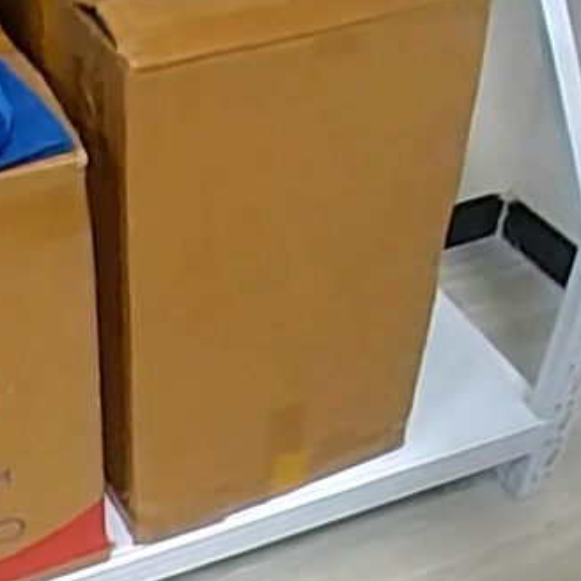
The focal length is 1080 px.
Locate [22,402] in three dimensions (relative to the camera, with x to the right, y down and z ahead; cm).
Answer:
(-21.9, 9.2, 86.6)

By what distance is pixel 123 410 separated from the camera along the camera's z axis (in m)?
0.96

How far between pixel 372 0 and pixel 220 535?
0.56m

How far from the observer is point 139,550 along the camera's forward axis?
106.7cm

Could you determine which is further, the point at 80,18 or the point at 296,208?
the point at 296,208

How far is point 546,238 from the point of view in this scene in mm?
1798

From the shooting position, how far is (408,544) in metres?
1.29

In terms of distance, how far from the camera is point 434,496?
1.33 meters

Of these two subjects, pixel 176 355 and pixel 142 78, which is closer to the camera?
pixel 142 78

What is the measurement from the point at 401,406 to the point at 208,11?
0.49 m

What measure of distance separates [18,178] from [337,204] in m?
0.29

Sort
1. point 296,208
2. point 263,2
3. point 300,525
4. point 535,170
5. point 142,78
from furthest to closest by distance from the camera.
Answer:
point 535,170
point 300,525
point 296,208
point 263,2
point 142,78

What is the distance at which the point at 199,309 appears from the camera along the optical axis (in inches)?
36.25

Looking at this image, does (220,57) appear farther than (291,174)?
No

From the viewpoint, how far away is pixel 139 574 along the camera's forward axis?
42.70 inches

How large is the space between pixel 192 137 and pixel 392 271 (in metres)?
0.28

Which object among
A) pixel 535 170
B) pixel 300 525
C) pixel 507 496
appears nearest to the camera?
pixel 300 525

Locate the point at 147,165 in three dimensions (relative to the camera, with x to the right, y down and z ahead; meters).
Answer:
(-0.105, -0.092, 0.790)

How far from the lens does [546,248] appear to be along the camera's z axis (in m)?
1.81

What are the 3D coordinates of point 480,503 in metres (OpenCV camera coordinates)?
(0.230, 0.260, 1.340)

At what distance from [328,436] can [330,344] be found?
12.8 centimetres

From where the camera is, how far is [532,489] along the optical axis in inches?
53.53

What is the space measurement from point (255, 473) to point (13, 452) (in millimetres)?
282
